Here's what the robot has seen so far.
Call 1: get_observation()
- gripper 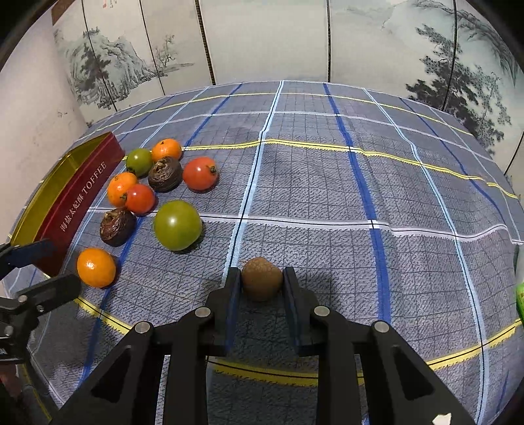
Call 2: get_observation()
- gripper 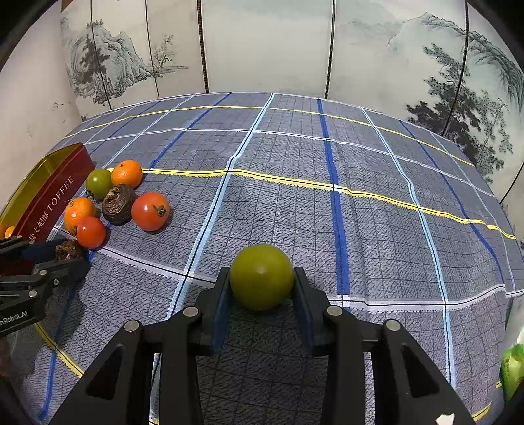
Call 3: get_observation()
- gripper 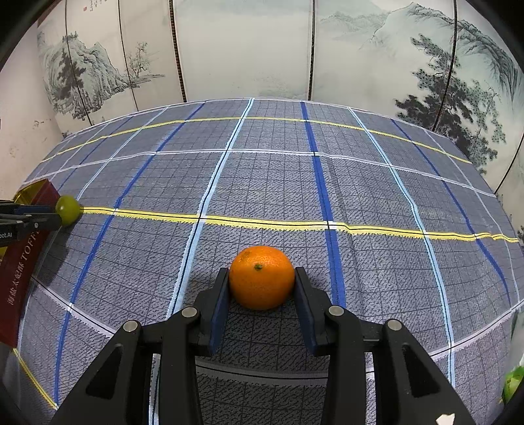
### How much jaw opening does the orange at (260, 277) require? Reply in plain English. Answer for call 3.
That'd be about 35 millimeters.

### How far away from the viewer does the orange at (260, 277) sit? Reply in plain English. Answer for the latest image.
Roughly 99 millimeters from the viewpoint.

